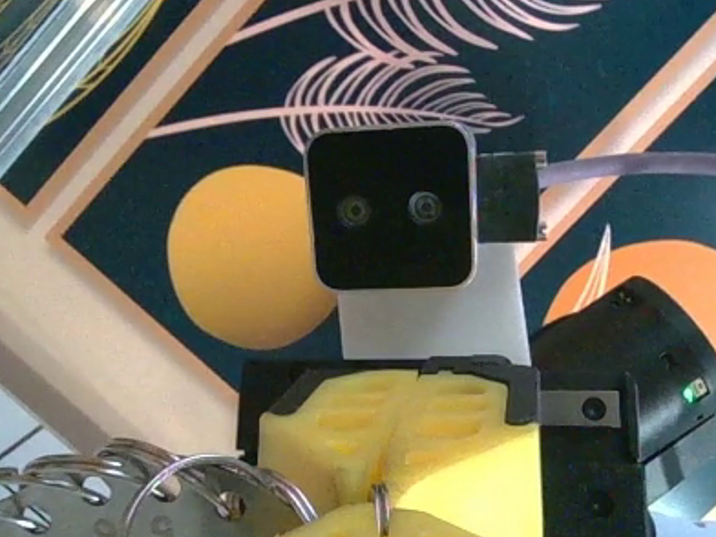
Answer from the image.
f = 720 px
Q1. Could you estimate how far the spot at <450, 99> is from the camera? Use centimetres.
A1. 67.1 cm

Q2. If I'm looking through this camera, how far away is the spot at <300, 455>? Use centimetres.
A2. 11.6 cm

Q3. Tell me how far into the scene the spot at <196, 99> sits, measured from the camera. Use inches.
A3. 26.6 in

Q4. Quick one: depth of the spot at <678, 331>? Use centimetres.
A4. 23.8 cm

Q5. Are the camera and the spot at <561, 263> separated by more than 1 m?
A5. no

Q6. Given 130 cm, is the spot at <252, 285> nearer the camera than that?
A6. yes

